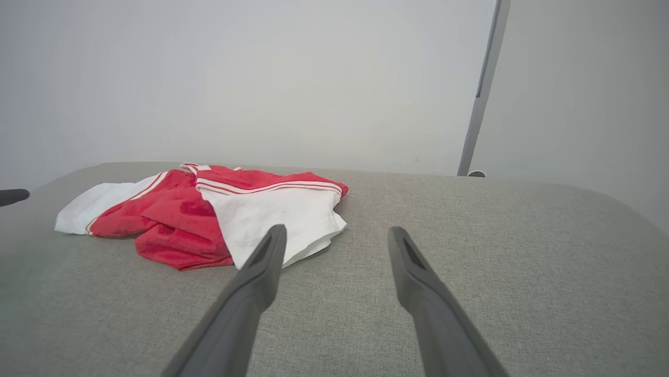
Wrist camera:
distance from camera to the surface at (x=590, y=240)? 11.1 inches
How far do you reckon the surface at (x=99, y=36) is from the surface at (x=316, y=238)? 32.8 inches
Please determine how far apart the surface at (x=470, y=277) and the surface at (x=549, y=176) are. 23.2 inches
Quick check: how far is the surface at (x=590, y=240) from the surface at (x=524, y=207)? 3.1 inches
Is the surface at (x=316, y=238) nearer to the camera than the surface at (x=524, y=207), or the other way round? the surface at (x=316, y=238)
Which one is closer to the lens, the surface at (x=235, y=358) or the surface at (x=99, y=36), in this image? the surface at (x=235, y=358)
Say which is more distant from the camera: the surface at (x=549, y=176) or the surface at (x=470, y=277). the surface at (x=549, y=176)
